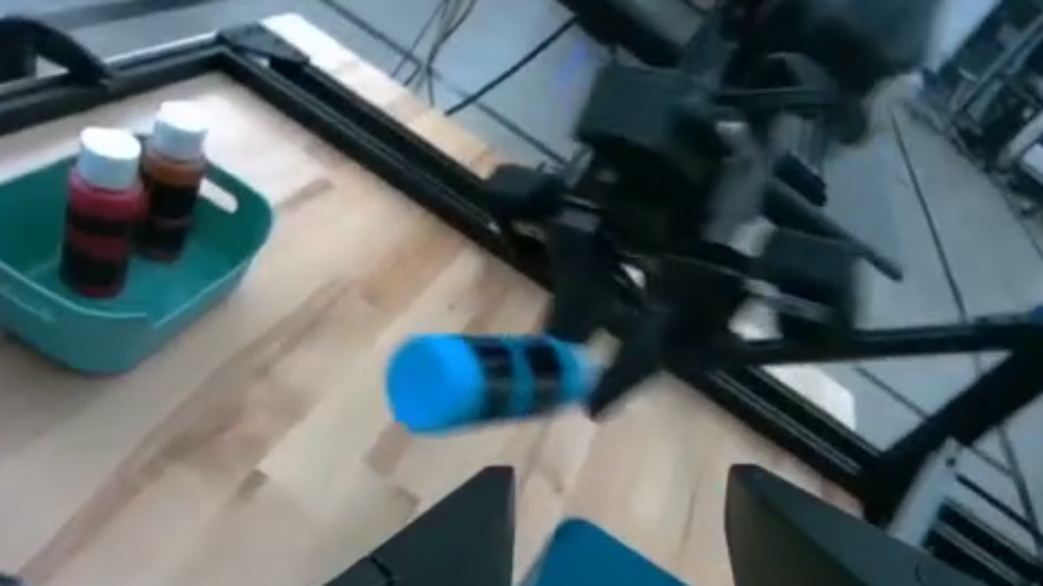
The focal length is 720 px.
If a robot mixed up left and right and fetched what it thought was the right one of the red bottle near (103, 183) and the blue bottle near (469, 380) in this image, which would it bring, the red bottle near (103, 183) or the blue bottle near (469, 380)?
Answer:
the red bottle
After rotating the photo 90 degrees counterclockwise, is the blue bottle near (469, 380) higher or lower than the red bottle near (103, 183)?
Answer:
higher
